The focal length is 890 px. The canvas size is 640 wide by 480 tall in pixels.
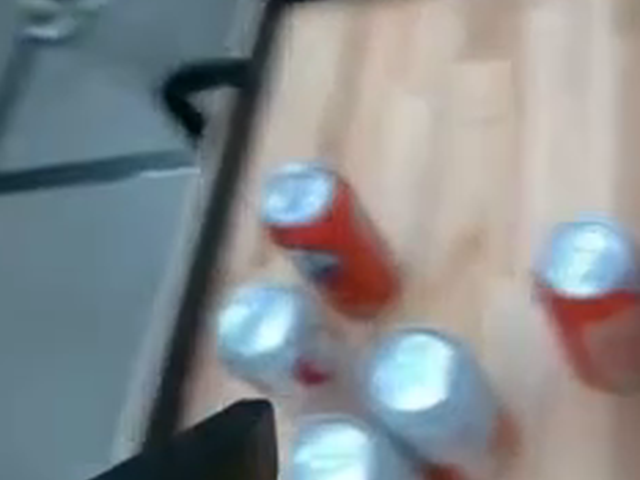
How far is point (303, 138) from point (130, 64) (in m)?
1.675

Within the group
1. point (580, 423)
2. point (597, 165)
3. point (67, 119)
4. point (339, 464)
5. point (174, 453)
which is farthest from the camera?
point (67, 119)

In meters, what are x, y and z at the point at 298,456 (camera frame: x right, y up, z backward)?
(-0.011, -0.116, -0.478)

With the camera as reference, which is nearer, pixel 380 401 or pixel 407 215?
pixel 380 401

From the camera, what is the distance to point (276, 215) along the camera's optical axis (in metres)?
0.592

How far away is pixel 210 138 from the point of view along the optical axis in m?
0.834

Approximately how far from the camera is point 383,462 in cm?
46.4

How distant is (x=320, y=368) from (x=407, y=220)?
19.5 cm

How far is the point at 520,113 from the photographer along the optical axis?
2.381 feet

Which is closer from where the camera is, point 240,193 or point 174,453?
point 174,453

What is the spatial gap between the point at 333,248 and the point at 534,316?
0.148 metres

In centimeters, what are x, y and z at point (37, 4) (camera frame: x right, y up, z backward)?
(-78.2, 66.4, -271.7)

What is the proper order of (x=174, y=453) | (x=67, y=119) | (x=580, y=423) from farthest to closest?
(x=67, y=119) → (x=580, y=423) → (x=174, y=453)

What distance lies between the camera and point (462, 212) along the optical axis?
2.260 ft

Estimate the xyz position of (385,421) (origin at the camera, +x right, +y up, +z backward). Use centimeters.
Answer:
(3.7, -9.9, -48.1)

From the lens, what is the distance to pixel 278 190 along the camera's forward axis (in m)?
0.605

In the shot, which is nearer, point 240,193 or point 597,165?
point 597,165

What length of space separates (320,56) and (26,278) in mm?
1379

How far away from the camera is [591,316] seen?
0.477m

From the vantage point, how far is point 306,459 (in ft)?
1.560

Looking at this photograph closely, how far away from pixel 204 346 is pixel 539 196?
28.4cm

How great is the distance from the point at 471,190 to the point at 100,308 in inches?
53.75

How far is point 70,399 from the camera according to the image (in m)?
1.813
